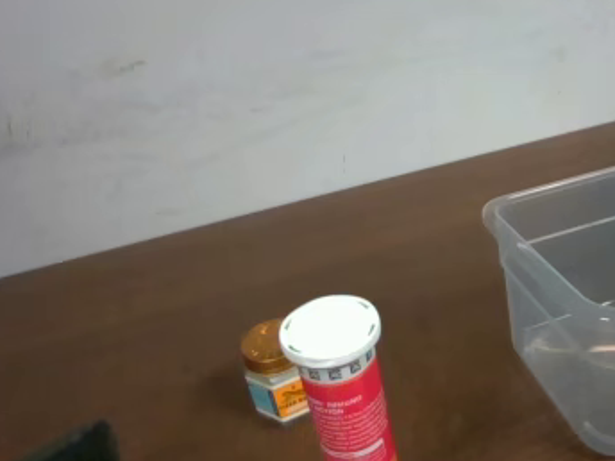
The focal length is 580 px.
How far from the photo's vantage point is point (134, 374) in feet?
1.44

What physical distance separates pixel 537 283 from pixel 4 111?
1.648ft

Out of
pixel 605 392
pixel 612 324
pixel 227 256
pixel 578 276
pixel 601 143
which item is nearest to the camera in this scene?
pixel 612 324

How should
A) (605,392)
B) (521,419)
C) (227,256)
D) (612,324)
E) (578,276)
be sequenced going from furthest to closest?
(227,256), (578,276), (521,419), (605,392), (612,324)

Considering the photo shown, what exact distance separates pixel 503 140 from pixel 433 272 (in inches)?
10.76

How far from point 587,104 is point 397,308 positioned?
40.9cm

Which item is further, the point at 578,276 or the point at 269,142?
the point at 269,142

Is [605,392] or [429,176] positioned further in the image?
[429,176]

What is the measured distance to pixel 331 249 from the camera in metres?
0.53

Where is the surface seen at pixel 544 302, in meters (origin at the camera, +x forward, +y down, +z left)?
(0.268, 0.035, -0.115)

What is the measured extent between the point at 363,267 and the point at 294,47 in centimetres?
23.7

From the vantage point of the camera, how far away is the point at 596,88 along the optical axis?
25.54 inches

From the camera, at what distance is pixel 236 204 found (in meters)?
0.64

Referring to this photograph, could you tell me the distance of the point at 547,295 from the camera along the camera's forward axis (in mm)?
263

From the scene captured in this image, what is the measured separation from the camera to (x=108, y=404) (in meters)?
0.41

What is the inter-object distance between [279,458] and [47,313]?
0.31 meters

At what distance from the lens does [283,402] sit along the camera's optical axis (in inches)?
13.65

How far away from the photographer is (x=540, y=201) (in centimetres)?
31.4

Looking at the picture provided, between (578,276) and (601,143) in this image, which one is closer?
(578,276)

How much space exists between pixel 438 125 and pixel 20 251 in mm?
448

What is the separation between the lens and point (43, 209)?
0.61m

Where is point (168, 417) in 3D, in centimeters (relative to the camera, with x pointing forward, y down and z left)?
(38.7, 11.9, 8.6)

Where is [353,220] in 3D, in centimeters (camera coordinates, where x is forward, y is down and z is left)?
(57.7, -1.0, -4.7)
